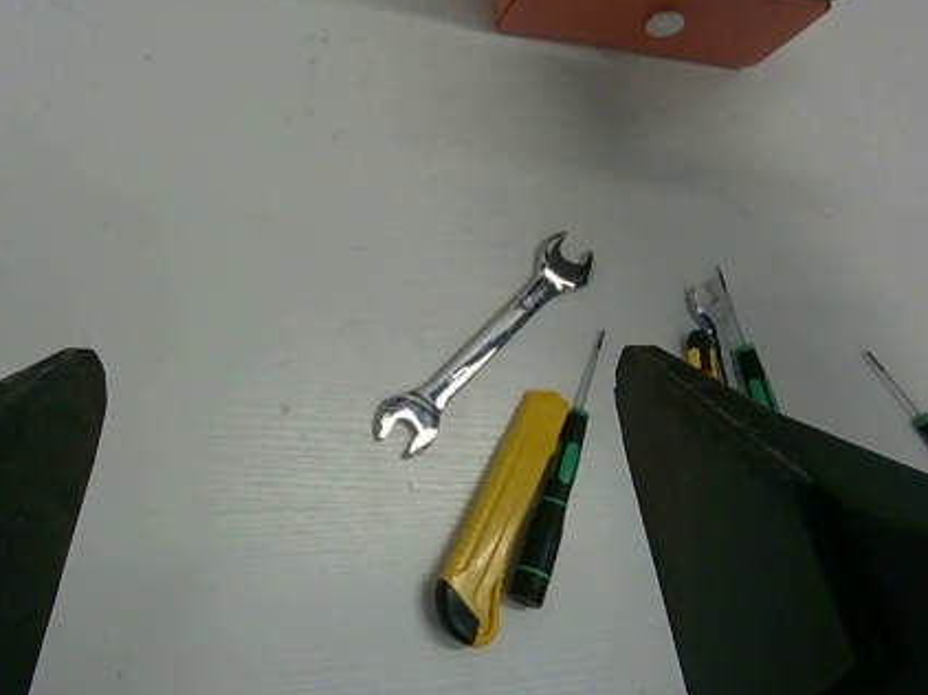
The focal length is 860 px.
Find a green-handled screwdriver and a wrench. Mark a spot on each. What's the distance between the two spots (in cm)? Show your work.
Green-handled screwdriver: pixel (533, 564), depth ≈ 38.5 cm
Wrench: pixel (416, 410), depth ≈ 40.6 cm
Difference across the image ≈ 8.4 cm
Depth difference = 40.6 - 38.5 = 2.1 cm
Total distance = √(difference across the image² + depth difference²) = √(8.4² + 2.1²) = 8.7 cm
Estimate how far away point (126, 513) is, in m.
0.354
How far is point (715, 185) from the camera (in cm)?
50.8
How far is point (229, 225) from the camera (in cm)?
40.8
